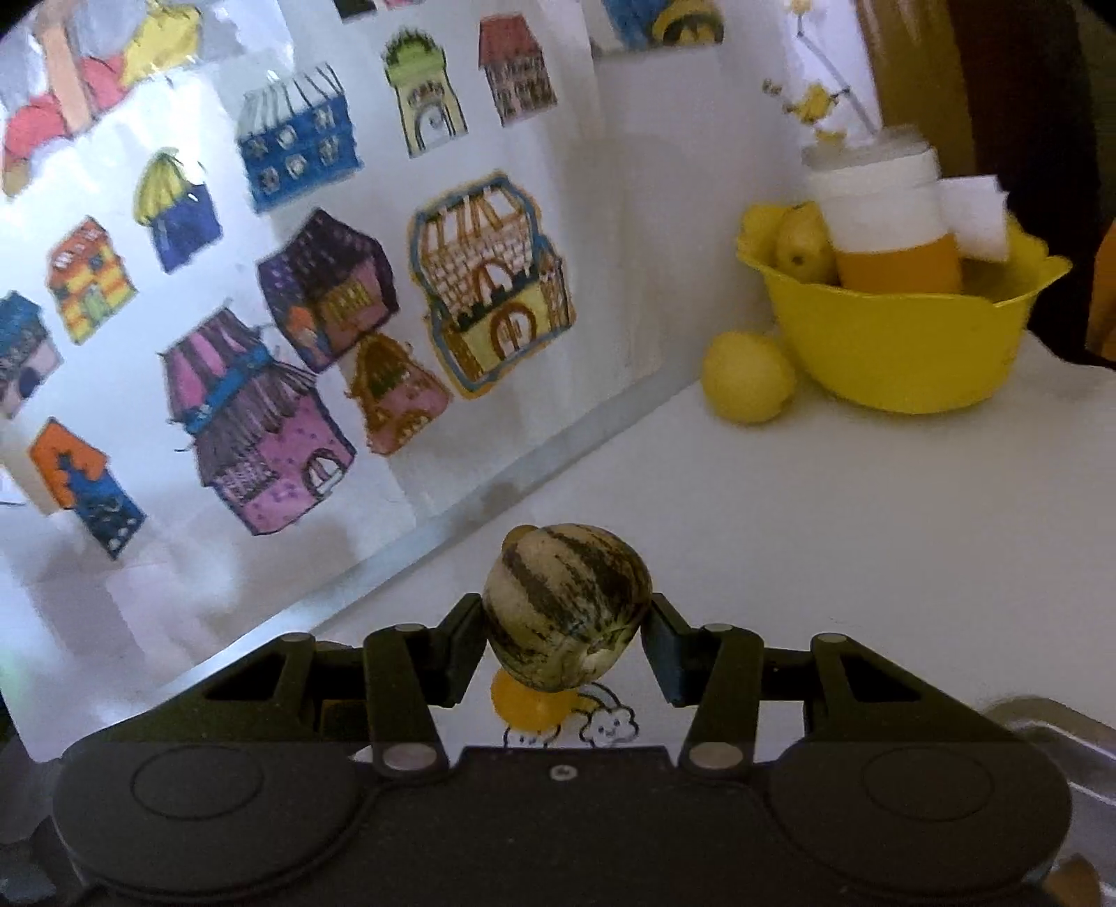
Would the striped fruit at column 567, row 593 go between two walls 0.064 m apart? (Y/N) Y
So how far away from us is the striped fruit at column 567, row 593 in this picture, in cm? 11.8 cm
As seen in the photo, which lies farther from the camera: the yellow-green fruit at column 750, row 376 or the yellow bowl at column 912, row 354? The yellow-green fruit
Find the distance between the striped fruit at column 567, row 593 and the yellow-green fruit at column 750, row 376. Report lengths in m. 0.215 m
